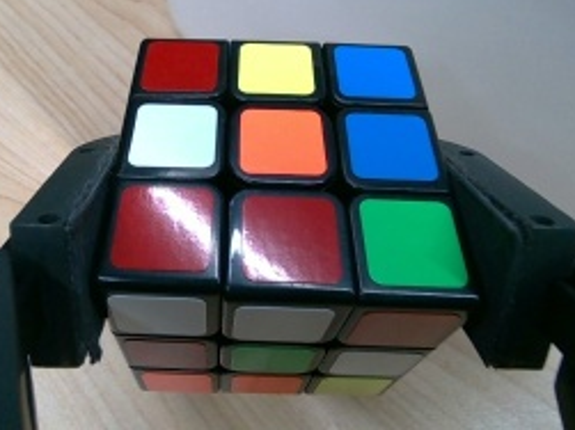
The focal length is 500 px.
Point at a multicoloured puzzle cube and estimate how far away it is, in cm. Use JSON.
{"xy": [287, 287], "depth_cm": 7.4}
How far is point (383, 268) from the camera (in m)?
0.076
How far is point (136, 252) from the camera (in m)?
0.077
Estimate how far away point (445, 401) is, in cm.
16.3
